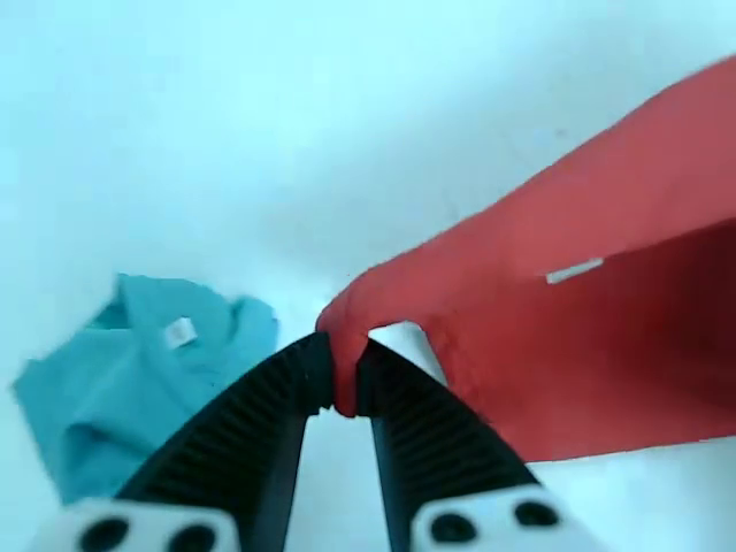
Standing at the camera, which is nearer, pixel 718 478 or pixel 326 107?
pixel 718 478

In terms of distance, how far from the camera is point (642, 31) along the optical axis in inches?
10.92

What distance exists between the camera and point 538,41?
0.952 ft

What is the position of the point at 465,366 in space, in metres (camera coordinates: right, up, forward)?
(0.052, -0.048, 0.277)

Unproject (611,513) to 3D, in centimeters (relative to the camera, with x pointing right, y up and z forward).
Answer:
(12.9, -12.6, 27.7)

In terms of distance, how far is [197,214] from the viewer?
34.2 centimetres

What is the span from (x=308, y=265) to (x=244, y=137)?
9.3 centimetres

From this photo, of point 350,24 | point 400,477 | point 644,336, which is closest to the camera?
point 400,477

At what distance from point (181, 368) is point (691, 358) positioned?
0.262 meters

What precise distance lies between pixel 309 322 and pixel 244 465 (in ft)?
0.763

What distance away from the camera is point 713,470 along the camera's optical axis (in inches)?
10.44

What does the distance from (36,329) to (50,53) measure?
0.646 ft

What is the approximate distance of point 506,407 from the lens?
0.888 ft

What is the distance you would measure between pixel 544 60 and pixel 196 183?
22.5cm

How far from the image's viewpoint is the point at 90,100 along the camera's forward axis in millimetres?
362

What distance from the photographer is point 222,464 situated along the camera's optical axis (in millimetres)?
88

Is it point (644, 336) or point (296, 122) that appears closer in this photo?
point (644, 336)

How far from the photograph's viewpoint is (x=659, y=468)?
0.891 feet

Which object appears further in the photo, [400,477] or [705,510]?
[705,510]

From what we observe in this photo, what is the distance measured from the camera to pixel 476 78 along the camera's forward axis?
29.9 centimetres

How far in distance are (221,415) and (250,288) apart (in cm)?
23.7

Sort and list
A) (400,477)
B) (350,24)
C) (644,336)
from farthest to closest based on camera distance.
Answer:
(350,24) → (644,336) → (400,477)

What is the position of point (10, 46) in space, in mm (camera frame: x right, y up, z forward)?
(-262, 168, 379)
